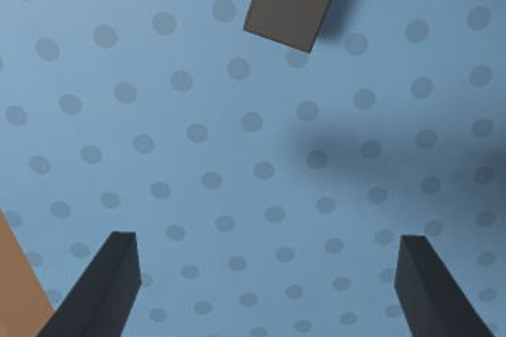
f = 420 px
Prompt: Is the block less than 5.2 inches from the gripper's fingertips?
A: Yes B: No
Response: A

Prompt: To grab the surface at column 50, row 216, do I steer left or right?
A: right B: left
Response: B

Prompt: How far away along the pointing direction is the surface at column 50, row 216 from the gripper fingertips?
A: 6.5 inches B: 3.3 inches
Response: B

